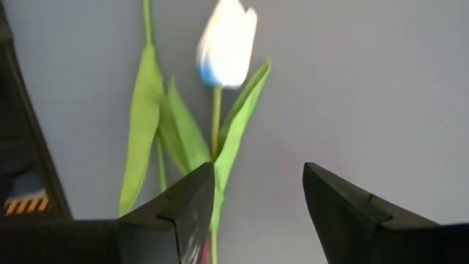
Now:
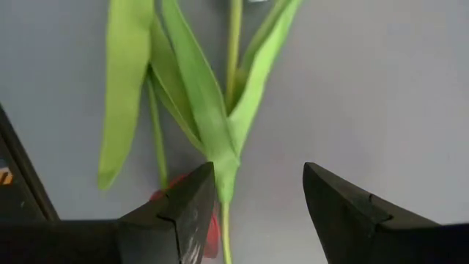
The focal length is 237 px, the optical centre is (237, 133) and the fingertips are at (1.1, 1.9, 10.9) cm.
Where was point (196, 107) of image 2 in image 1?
[191, 160]
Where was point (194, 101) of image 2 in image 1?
[189, 156]
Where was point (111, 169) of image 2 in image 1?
[128, 199]
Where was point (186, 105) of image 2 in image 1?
[183, 157]
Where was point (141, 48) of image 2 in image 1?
[153, 118]
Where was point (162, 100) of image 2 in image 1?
[167, 153]
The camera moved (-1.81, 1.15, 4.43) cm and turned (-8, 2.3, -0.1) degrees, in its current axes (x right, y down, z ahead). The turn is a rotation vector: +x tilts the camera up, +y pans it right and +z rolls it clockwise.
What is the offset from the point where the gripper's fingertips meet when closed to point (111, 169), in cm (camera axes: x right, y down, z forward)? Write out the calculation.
In image 1: (128, 199)
Lens distortion: small
Without the rotation = (128, 199) rotated by (8, -2.3, 0.1) degrees = (119, 165)
Shift in x = 119 - 111 = 8 px, too small to triangulate
Estimated depth: about 14.6 cm
Right of the camera = (x - centre x) * depth / focal length = (111 - 237) * 14.6 / 237 = -7.8 cm
Down from the camera = (y - centre y) * depth / focal length = (169 - 133) * 14.6 / 237 = 2.2 cm
From the fingertips = (right, down, depth) - fingertips = (-7.8, 2.2, 14.6) - (1.1, 1.9, 10.9) = (-8.9, 0.3, 3.7) cm
Is that point where the fingertips would close? no
